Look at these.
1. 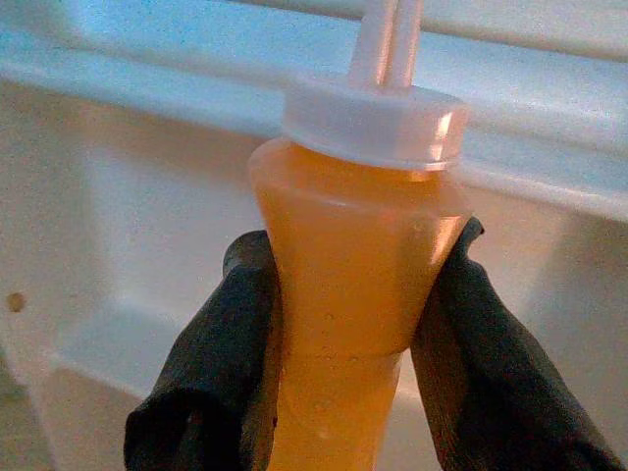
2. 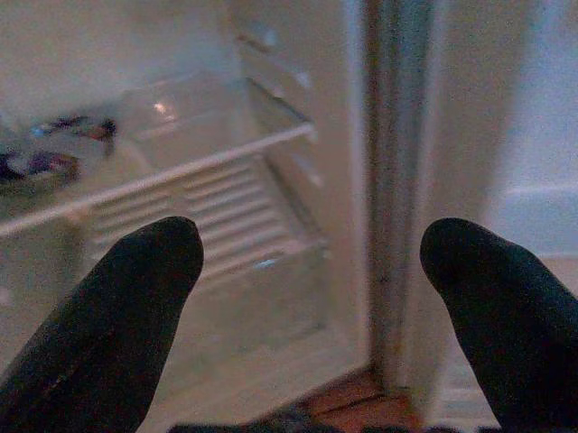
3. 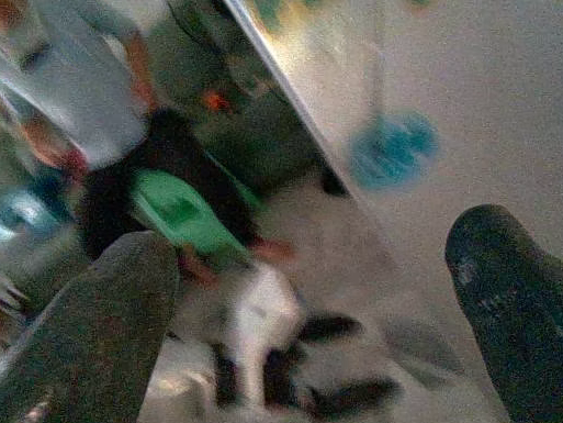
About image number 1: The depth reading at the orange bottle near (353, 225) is 2.4 inches.
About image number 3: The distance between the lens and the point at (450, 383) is 33.9 inches.
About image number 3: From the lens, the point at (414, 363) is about 35.6 inches away.
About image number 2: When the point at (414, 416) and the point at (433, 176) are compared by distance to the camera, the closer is the point at (433, 176).
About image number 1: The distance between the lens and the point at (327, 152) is 2.5 inches.
